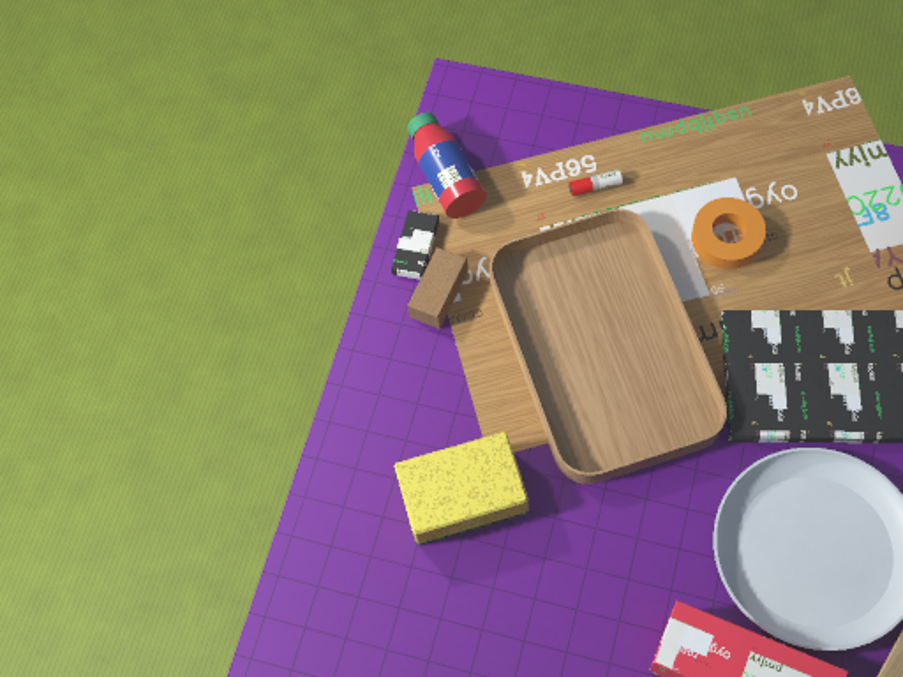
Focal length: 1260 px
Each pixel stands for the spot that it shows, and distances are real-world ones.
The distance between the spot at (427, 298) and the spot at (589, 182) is 19.9 centimetres.
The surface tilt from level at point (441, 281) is 1°.
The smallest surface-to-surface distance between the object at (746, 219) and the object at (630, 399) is 3.8 centimetres.
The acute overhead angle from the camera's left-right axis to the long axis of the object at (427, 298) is 66°.
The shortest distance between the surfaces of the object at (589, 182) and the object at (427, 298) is 12.6 centimetres.
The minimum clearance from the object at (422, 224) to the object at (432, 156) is 0.7 centimetres.
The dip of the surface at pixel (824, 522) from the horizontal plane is 0°.
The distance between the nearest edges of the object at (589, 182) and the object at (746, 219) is 7.9 centimetres.
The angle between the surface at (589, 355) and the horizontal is 0°.
